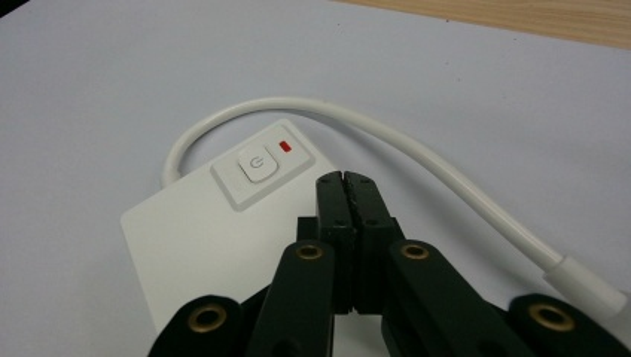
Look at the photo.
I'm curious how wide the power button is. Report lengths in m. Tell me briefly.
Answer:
Around 0.012 metres, I'd say.
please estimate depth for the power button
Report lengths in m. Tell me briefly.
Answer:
The camera is 0.134 metres from the power button.
